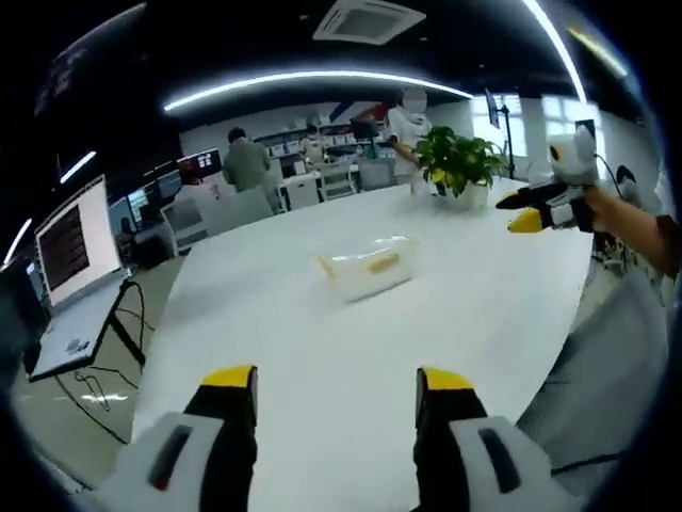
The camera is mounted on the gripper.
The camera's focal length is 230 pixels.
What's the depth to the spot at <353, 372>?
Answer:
About 272 millimetres
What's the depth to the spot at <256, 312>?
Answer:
About 424 millimetres
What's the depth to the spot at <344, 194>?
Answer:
About 3322 millimetres
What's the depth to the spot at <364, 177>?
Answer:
About 2813 millimetres
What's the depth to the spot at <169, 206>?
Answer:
About 1803 millimetres
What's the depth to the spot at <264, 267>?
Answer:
About 601 millimetres
